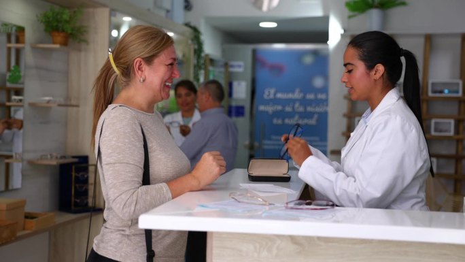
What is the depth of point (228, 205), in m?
1.879
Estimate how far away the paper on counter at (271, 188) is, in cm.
242.4
